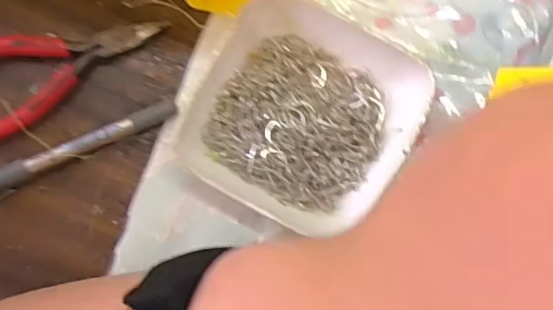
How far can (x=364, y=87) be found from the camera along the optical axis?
0.937 ft

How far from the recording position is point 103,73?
11.30 inches

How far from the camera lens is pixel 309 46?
0.286 m

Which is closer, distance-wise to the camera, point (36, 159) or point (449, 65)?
point (36, 159)

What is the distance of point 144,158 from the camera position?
0.930 ft

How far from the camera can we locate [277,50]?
283 millimetres

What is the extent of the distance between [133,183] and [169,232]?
0.031 meters

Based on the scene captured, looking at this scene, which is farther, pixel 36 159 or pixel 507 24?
pixel 507 24

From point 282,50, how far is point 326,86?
28 millimetres

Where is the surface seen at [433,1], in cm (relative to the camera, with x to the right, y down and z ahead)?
(7.7, -7.7, 30.0)

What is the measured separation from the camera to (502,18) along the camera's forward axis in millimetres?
301

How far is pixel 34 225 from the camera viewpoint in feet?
0.914

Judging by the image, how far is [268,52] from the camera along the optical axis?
0.926ft

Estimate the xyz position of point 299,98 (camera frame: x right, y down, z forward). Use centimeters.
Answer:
(1.0, -2.7, 27.7)

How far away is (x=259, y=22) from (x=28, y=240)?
159 millimetres

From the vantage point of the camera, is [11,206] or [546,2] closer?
[11,206]

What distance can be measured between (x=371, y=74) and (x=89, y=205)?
152 mm

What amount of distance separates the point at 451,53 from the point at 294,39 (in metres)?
0.078

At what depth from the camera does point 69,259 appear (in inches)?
11.02

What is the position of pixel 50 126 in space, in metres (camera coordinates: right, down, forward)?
(-0.113, -0.014, 0.277)

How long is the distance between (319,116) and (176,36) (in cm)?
8.3
